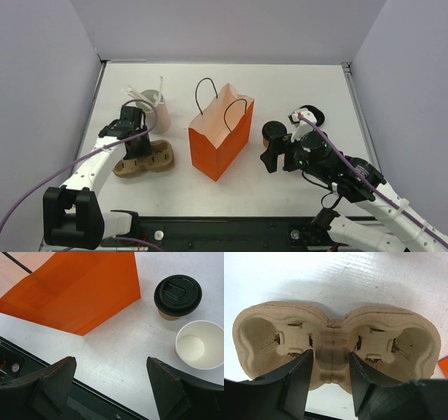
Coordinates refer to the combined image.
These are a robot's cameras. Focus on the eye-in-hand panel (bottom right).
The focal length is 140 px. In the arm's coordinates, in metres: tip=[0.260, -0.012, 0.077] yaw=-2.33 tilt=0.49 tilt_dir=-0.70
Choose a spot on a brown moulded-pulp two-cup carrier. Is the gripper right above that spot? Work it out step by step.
Brown moulded-pulp two-cup carrier: pixel (332, 343)
Spot straight below the gripper: (330, 353)
Error right in the image ~ 0.003 m
Error up in the image ~ 0.016 m
Image right, in the arm's axes = (cos(yaw), sin(yaw)) = (cos(-2.33), sin(-2.33)) = (-0.688, -0.725)
Image up, in the arm's axes = (-sin(yaw), cos(yaw)) = (0.725, -0.688)
Move = error right * image right + error up * image up = 0.003 * (-0.688, -0.725) + 0.016 * (0.725, -0.688) = (0.010, -0.013) m
New position = tip + move = (0.260, -0.012) + (0.010, -0.013) = (0.270, -0.025) m
Length of the move = sqrt(0.010**2 + (-0.013)**2) = 0.016 m
Lined up (within 0.02 m)? 0.016 < 0.02, so yes
